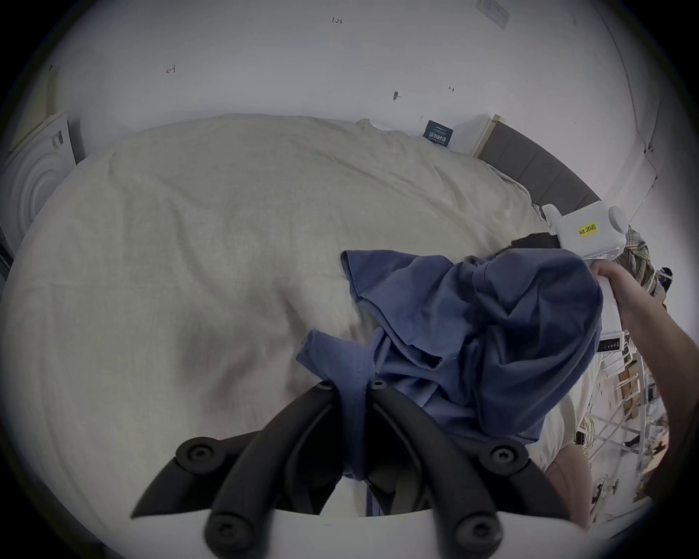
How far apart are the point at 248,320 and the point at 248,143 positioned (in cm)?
41.2

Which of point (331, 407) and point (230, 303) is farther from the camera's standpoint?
point (230, 303)

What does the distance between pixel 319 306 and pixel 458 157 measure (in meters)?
1.022

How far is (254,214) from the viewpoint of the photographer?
0.231 m

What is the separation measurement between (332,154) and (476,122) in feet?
3.469

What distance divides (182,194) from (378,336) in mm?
323

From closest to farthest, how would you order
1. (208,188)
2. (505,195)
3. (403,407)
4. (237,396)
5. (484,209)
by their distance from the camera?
1. (403,407)
2. (237,396)
3. (208,188)
4. (484,209)
5. (505,195)

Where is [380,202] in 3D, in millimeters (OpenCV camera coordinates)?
(49, -124, 313)

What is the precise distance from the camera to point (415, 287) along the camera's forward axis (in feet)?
0.633

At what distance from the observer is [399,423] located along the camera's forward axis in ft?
0.201

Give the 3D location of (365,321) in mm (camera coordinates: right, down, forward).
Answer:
(14, 38, 188)

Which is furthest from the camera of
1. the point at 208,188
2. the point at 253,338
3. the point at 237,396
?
the point at 208,188

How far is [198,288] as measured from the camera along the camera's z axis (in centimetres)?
16.0

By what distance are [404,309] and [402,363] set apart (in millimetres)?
48

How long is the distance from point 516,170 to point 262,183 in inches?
43.14

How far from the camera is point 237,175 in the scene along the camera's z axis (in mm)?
271

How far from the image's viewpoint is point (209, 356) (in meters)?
0.133

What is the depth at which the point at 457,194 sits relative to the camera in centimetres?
42.5

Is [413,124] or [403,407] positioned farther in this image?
[413,124]

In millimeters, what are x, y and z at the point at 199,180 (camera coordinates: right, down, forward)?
(-237, -157, 246)

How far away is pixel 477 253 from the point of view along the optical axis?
1.011 ft

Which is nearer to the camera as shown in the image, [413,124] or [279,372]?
[279,372]

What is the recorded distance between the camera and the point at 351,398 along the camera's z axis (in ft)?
0.284
